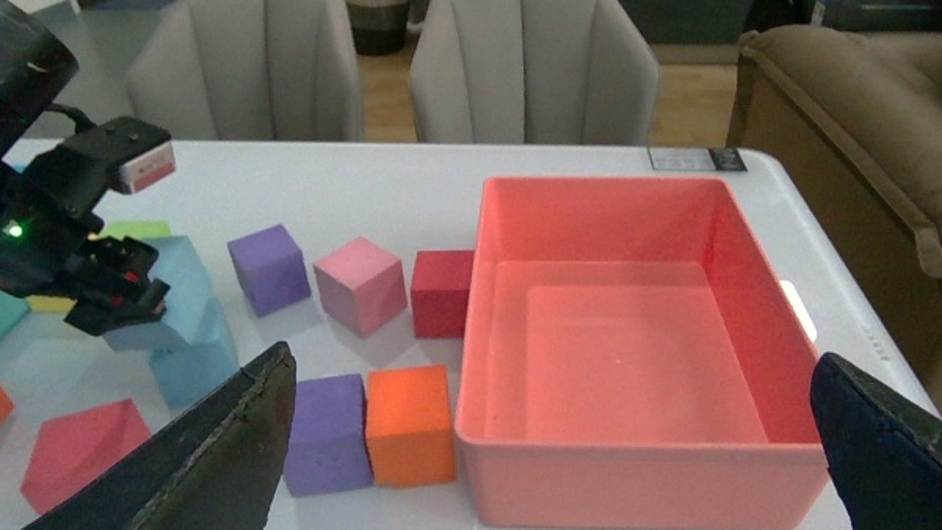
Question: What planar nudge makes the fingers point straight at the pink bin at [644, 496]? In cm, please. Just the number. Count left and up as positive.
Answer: [-8.3, -27.9]

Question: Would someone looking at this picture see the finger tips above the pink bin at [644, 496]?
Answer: yes

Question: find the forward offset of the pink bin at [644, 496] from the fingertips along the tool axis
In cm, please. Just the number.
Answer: 18.5

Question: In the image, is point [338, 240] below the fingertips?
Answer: no

